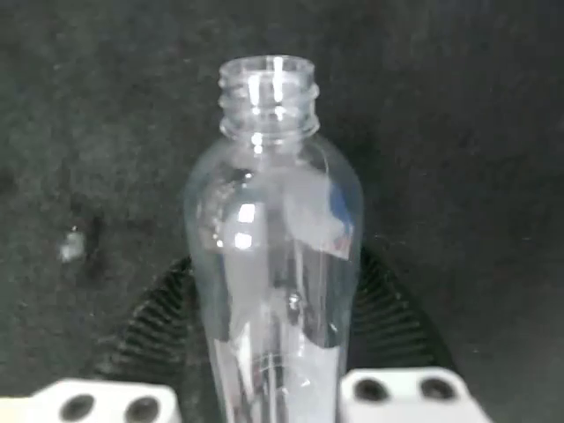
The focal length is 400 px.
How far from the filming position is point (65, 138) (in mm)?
122

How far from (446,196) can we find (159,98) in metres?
0.10

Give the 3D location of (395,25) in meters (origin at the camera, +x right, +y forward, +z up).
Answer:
(0.033, 0.110, 0.050)

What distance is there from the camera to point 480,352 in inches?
6.29

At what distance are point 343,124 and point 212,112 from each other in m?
0.04

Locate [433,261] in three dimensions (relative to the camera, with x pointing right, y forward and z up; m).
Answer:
(0.056, 0.142, -0.018)

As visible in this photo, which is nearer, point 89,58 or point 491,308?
point 89,58

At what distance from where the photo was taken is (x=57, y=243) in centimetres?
13.8

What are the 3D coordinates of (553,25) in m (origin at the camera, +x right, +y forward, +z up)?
(0.077, 0.110, 0.051)

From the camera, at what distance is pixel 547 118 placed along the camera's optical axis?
12.0 cm

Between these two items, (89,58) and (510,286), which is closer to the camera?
(89,58)

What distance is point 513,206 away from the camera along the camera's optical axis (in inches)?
5.23

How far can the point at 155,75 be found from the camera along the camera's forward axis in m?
0.12

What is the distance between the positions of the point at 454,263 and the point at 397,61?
7.3cm

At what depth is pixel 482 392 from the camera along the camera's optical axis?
169 mm

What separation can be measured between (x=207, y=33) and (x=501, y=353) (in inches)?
6.28

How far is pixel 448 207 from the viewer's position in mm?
133

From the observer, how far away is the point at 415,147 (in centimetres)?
12.4

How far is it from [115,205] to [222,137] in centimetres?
4.3

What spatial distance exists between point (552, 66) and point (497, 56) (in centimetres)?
1.7

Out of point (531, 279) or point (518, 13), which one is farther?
point (531, 279)
